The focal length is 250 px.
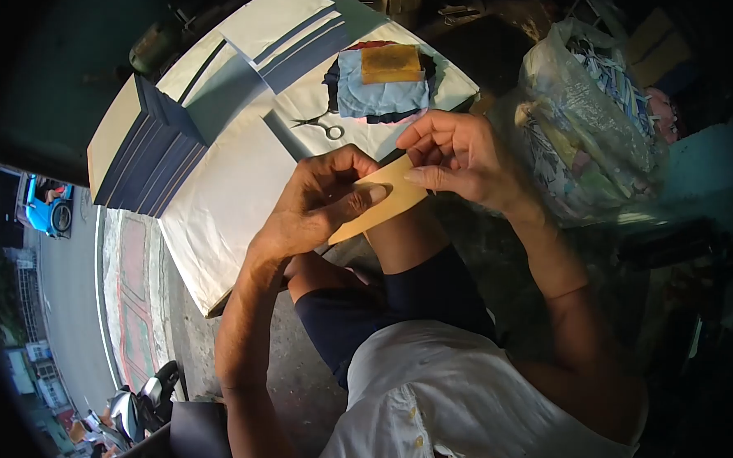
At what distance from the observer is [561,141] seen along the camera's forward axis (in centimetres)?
51.3

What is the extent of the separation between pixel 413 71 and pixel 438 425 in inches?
16.96

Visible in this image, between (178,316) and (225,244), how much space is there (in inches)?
58.48

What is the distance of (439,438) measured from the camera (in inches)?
6.10

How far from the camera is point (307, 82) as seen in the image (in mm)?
359

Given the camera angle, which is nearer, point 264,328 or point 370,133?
point 264,328

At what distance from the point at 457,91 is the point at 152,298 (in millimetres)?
2656

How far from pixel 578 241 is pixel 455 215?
0.721m

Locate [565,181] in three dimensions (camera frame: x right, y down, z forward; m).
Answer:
(0.610, -0.144, 0.582)

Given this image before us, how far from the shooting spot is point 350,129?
0.346 metres

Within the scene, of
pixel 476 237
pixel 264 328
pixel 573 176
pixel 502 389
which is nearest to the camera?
pixel 502 389

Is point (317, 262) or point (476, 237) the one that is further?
point (476, 237)

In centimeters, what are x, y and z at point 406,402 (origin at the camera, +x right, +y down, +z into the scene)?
(4.4, 19.2, 22.7)

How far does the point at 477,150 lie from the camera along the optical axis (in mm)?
197

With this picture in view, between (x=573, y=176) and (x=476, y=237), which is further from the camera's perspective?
(x=476, y=237)

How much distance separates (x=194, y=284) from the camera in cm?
35.0

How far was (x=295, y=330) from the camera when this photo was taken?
1.081 metres

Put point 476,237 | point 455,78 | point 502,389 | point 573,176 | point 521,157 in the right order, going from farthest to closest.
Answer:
1. point 476,237
2. point 521,157
3. point 573,176
4. point 455,78
5. point 502,389

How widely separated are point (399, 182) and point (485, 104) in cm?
117.3

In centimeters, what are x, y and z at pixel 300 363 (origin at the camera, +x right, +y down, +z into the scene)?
(-32.1, 64.7, 106.0)

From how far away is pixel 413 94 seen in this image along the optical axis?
0.333 m

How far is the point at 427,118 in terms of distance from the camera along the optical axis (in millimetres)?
213

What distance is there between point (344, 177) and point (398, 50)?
0.244 meters
